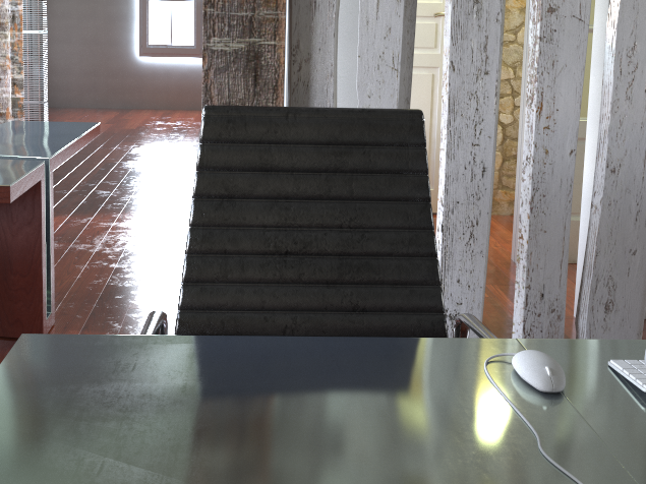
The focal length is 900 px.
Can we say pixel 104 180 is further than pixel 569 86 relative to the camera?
Yes

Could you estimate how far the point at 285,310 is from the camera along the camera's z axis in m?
1.66

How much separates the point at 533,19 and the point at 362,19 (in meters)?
0.38

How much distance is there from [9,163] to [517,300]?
6.21 ft

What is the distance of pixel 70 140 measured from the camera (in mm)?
3734

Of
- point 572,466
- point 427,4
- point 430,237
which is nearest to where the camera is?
point 572,466

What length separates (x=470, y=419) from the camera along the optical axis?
1.07 meters

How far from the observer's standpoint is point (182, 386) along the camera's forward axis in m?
1.13

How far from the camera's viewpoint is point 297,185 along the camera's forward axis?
167 cm

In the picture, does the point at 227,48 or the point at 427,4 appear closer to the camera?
the point at 227,48

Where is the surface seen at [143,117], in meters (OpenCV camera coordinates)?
(-2.13, -1.48, 10.55)

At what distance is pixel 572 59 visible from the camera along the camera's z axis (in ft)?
6.59

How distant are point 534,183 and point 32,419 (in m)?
1.37

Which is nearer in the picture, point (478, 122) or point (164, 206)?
point (478, 122)

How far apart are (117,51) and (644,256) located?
10.1m

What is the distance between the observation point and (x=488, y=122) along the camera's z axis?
6.66 ft

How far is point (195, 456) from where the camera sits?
3.15ft

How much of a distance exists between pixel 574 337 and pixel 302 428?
2741 millimetres

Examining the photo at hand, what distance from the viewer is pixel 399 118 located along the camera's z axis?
168 centimetres

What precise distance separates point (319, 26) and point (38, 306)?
6.01 feet

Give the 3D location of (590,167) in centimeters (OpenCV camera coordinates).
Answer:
(106, -30, 361)

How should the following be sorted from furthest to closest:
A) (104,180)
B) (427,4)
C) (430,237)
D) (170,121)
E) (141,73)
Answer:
(141,73) → (170,121) → (104,180) → (427,4) → (430,237)

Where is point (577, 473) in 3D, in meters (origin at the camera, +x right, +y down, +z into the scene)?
(0.26, 0.23, 0.96)
